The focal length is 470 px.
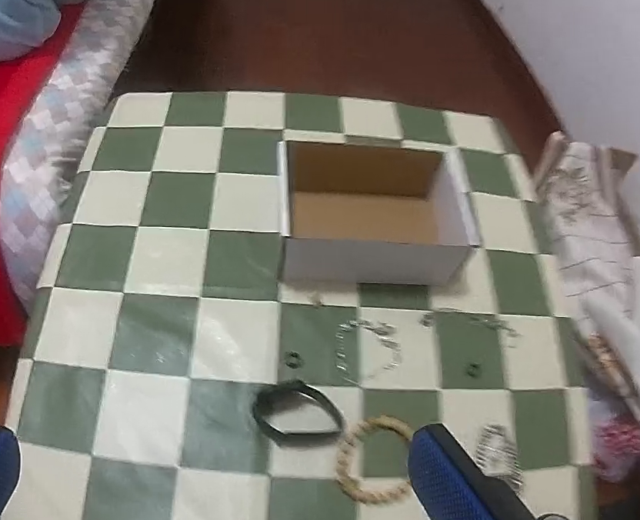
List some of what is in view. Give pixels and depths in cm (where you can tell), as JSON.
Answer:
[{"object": "heavy silver chain", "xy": [501, 455]}, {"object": "green-and-white checked table", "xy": [178, 459], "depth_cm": 35.1}, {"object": "black band", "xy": [298, 417]}, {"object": "empty open cardboard box", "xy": [375, 209], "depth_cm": 52.3}, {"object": "beaded wooden bracelet", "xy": [372, 459]}]

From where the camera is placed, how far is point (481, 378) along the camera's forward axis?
432 millimetres

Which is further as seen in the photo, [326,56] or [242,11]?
[242,11]

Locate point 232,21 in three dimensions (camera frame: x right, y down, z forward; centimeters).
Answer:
(-27.7, -87.2, 154.6)

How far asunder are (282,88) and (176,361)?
1.124 meters

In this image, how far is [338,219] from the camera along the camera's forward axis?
50.8 centimetres

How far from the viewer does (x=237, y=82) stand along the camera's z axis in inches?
52.57

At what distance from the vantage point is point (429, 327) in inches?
17.88

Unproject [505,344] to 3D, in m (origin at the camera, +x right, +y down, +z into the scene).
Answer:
(0.194, 0.082, 0.455)

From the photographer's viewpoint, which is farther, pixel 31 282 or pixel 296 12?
pixel 296 12

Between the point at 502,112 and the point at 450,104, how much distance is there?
0.197 metres

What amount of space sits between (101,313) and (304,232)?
221 mm

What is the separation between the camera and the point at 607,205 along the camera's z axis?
0.921 meters

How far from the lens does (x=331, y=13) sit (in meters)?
1.661

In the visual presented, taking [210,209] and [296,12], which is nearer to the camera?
[210,209]

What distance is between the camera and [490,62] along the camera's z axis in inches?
63.93

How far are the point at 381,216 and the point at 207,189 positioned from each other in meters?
0.195

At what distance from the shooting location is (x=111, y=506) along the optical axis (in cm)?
31.8
